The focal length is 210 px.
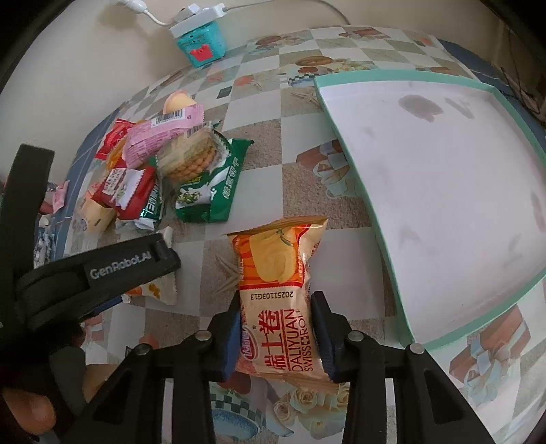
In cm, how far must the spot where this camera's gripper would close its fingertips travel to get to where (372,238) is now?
7.3

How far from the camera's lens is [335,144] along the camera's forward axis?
0.16 m

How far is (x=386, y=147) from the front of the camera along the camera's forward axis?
5.62 inches

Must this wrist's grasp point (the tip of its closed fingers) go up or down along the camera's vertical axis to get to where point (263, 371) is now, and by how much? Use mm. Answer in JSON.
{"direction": "down", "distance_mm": 29}

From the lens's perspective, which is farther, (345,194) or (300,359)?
(345,194)

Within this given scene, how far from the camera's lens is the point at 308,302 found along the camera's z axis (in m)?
0.10

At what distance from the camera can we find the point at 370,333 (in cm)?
11.2

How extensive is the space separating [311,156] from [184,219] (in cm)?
11.6

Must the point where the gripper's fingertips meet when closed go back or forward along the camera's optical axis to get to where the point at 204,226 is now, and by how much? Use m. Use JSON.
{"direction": "forward", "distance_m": 0.037}

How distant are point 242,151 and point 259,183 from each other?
0.125 feet

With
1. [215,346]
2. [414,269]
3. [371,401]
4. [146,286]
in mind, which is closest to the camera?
[371,401]

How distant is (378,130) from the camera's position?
0.15 metres

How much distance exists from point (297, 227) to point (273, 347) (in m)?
0.06

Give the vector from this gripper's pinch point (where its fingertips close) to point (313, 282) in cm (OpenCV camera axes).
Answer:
(2.2, -1.0, 0.3)

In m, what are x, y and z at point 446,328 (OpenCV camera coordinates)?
(0.113, 0.058, 0.095)

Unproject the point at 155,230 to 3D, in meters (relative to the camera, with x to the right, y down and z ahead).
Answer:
(-0.120, -0.010, 0.182)

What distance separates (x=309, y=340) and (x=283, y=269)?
0.118ft

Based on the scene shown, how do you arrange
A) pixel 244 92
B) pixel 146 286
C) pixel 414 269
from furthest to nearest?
1. pixel 244 92
2. pixel 146 286
3. pixel 414 269

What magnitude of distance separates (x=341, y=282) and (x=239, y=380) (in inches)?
3.77

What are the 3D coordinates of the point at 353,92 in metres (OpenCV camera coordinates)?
(0.077, -0.150, 0.163)

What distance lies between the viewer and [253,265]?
103 millimetres

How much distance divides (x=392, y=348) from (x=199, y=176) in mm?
166

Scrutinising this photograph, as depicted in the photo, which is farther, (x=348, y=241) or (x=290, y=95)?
(x=290, y=95)

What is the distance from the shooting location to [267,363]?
0.290 feet

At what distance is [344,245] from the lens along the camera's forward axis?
13.3 cm

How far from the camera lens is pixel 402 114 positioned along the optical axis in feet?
0.48
